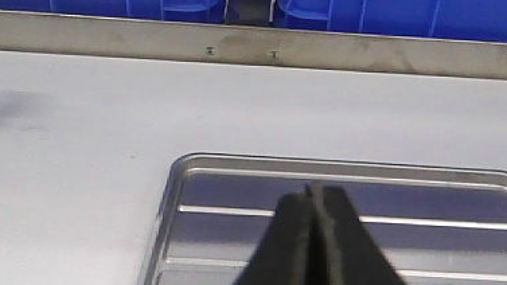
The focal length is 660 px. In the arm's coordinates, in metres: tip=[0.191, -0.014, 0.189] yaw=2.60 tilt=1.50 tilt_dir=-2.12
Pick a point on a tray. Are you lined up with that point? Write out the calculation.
Tray: pixel (468, 237)
Going straight down, the gripper lands: below the image
Error right in the image ≈ 0.104 m
Error up in the image ≈ 0.233 m
Image right, in the arm's axes = (cos(yaw), sin(yaw)) = (cos(2.60), sin(2.60)) = (-0.857, 0.516)
Image up, in the arm's axes = (-sin(yaw), cos(yaw)) = (-0.516, -0.857)
Move = error right · image right + error up · image up = 0.104 · (-0.857, 0.516) + 0.233 · (-0.516, -0.857) = (-0.209, -0.146) m
Goal = tip + move = (0.191, -0.014) + (-0.209, -0.146) = (-0.018, -0.160) m
Length of the move = √((-0.209)² + (-0.146)²) = 0.255 m
Lined up (within 0.02 m)? 0.255 ≥ 0.02, so no
